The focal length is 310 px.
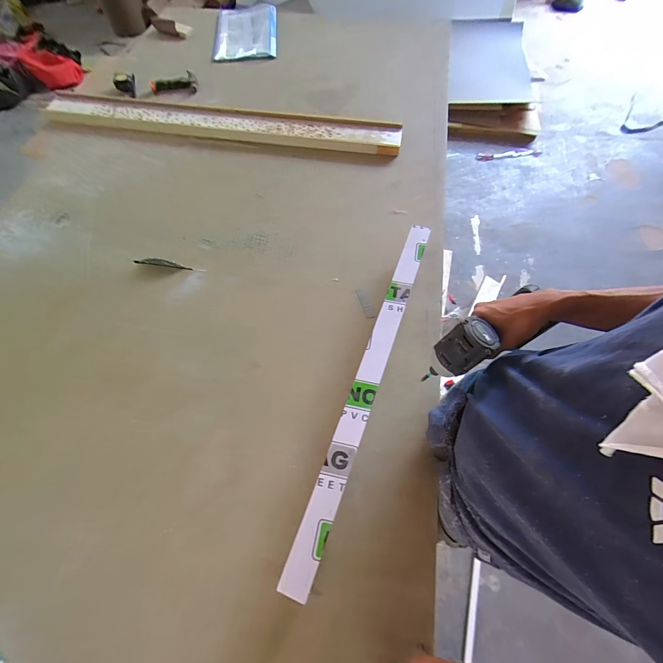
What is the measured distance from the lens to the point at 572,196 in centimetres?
169.4

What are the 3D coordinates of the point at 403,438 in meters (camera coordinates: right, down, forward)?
(0.139, 0.207, 0.608)

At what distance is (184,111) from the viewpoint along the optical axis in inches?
39.75

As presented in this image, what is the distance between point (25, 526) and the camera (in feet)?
1.659

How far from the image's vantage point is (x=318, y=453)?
59.3 cm

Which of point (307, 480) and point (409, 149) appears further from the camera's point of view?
point (409, 149)

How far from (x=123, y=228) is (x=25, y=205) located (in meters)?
0.309

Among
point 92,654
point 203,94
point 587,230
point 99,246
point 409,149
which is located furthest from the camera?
point 587,230

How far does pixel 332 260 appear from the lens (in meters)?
0.792

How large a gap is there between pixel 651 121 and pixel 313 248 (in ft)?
8.036

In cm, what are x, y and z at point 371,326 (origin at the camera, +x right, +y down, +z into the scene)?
(9.0, -1.2, 71.3)

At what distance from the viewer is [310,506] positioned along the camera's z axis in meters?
0.510

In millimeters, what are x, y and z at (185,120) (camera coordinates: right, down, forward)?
(-465, -669, 999)

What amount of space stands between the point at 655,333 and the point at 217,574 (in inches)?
25.75

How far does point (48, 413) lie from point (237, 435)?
353 mm

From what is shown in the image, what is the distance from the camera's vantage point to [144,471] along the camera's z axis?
0.574 metres

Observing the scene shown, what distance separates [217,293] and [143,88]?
956 mm

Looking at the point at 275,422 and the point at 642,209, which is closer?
the point at 275,422

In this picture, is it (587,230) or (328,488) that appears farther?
(587,230)

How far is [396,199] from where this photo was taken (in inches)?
33.89

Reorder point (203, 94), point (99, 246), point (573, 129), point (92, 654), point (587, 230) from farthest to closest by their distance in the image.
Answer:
point (573, 129) > point (587, 230) > point (203, 94) > point (99, 246) > point (92, 654)

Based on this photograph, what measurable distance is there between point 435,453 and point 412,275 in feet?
1.204

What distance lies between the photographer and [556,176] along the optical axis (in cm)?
177.0
